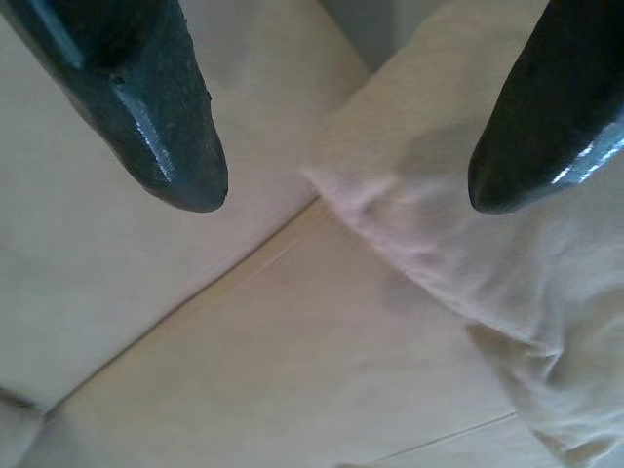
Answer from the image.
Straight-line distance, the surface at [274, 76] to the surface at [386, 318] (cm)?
19 centimeters
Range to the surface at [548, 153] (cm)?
7 centimeters
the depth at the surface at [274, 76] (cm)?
22 centimeters
